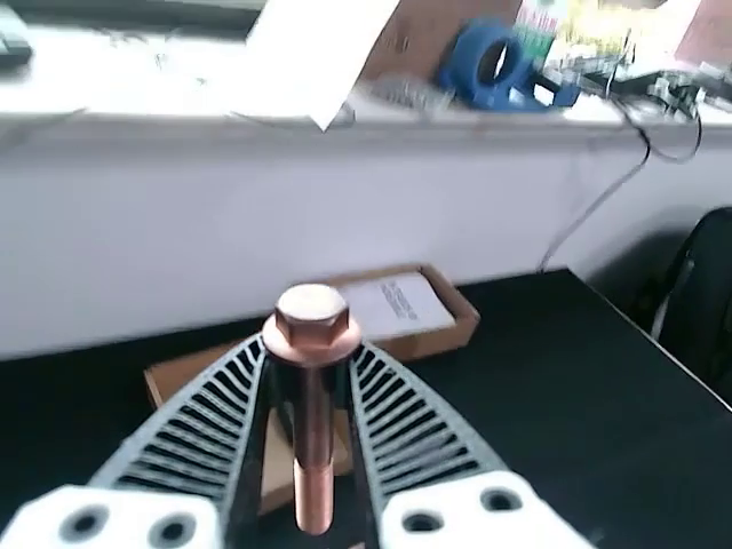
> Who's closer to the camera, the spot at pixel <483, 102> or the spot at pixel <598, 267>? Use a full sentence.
Comparing how far the spot at pixel <483, 102> and the spot at pixel <598, 267> are from the camera, the nearer is the spot at pixel <483, 102>.
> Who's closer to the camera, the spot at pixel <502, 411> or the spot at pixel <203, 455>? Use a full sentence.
Comparing how far the spot at pixel <502, 411> and the spot at pixel <203, 455> are from the camera, the nearer is the spot at pixel <203, 455>.
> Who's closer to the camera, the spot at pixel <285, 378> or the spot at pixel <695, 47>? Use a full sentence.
Comparing how far the spot at pixel <285, 378> and the spot at pixel <695, 47> are from the camera, the nearer is the spot at pixel <285, 378>.
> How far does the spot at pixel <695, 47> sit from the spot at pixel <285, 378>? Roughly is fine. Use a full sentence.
Measured in 3D, the distance from the spot at pixel <285, 378> to the spot at pixel <695, 47> is 120 cm.
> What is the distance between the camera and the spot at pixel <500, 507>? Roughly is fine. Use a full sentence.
From where the picture was taken, the spot at pixel <500, 507> is about 8 cm away.
